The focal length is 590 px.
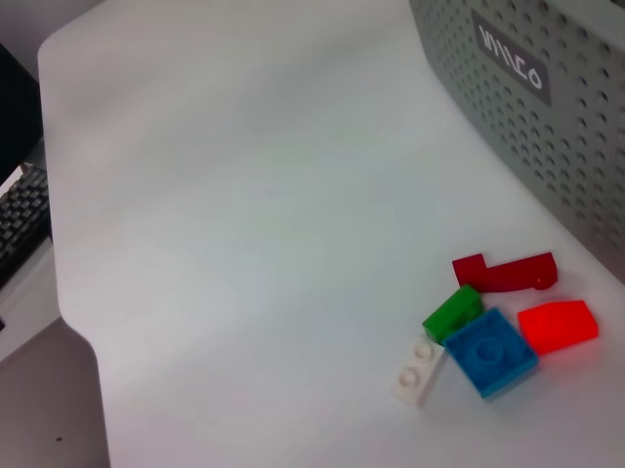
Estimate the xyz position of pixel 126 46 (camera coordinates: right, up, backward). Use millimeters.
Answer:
(-191, 190, -592)

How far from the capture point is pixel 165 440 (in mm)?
331

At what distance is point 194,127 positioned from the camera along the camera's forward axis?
478 mm

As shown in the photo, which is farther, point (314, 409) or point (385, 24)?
point (385, 24)

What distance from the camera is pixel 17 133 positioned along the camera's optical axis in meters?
0.753

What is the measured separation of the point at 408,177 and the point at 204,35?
11.17 inches

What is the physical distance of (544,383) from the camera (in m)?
0.274

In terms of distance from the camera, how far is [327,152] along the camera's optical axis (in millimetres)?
407

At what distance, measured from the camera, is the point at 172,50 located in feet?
1.824

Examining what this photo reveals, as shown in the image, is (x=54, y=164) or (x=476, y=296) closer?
(x=476, y=296)

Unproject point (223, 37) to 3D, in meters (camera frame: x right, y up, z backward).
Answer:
(-0.086, 0.180, -0.535)

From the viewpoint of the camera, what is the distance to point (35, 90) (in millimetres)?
773

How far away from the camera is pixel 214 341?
355 mm

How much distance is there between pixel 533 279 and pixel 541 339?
3.6 centimetres

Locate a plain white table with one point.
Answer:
[244, 195]

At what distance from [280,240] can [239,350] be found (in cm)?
7.6

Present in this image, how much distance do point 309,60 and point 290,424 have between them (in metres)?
0.287

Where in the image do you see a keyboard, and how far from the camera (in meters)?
(18, 219), 0.818 meters

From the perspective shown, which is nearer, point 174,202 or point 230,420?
point 230,420
